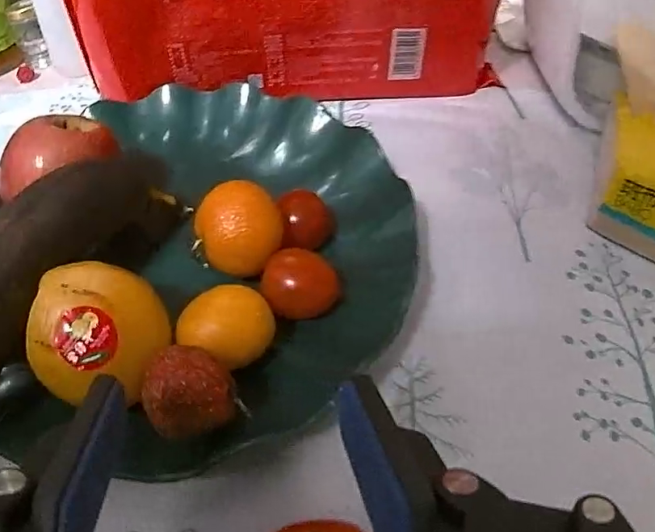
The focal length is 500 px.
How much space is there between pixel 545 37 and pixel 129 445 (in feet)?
1.209

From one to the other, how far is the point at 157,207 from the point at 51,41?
26.6 cm

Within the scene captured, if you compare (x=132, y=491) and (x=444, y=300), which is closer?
(x=132, y=491)

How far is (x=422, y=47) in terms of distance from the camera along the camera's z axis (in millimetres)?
298

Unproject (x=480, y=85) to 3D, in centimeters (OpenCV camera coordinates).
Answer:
(12.1, -13.4, 34.7)

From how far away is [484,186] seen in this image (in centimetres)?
27.1

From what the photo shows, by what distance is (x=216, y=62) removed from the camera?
0.938ft

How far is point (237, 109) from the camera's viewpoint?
283 mm

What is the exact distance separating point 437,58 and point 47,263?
27.0cm

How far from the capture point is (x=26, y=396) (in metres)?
0.162

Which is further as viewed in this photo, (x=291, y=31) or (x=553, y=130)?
(x=553, y=130)

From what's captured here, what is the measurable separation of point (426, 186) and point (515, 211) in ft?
0.172

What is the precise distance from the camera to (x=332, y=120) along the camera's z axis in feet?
0.868

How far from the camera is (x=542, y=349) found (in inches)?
7.89

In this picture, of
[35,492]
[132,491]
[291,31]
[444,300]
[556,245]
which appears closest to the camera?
[35,492]

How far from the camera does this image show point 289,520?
0.152 metres

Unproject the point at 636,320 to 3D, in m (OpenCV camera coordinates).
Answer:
(0.155, 0.027, 0.209)

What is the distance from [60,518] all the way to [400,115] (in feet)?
1.001

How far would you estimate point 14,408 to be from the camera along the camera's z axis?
0.154 metres

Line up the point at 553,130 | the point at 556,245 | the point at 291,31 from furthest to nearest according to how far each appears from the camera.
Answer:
the point at 553,130 > the point at 291,31 > the point at 556,245

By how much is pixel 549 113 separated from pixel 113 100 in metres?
0.308

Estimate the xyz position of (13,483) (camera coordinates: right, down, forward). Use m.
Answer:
(-0.052, 0.038, 0.066)

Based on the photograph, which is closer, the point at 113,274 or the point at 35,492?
the point at 35,492
